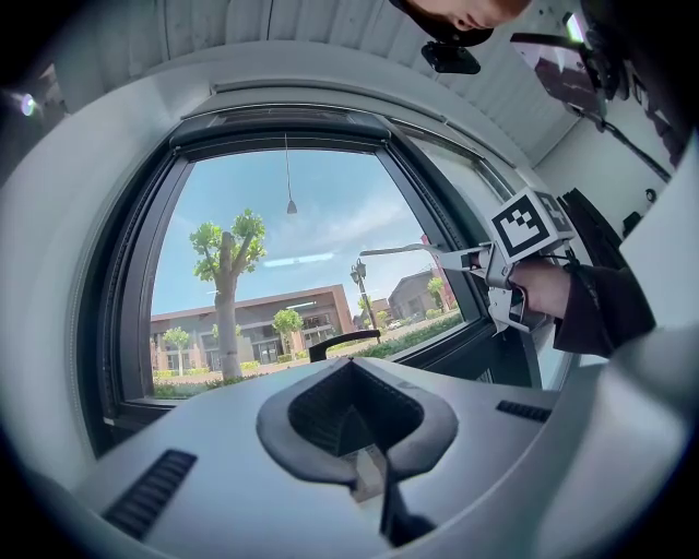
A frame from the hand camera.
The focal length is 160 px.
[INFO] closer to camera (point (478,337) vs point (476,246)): point (478,337)
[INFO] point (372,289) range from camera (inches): 16
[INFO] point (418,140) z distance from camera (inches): 47
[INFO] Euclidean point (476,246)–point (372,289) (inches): 12
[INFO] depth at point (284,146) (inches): 19
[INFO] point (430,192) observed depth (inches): 17
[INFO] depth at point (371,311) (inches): 15
